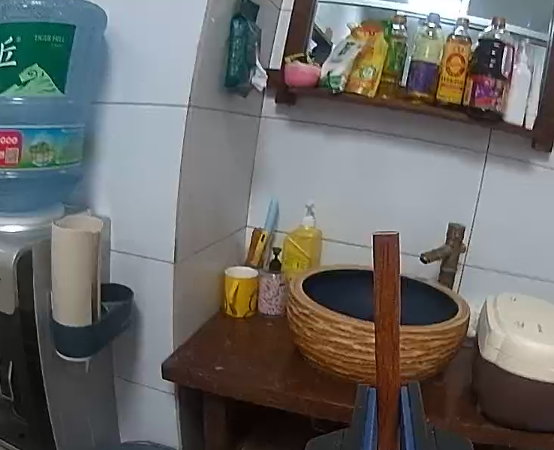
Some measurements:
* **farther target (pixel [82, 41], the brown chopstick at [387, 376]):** Pixel [82, 41]
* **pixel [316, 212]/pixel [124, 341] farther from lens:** Pixel [316, 212]
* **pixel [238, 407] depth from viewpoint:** 933 millimetres
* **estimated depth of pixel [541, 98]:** 972 millimetres
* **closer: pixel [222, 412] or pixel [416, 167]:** Pixel [222, 412]
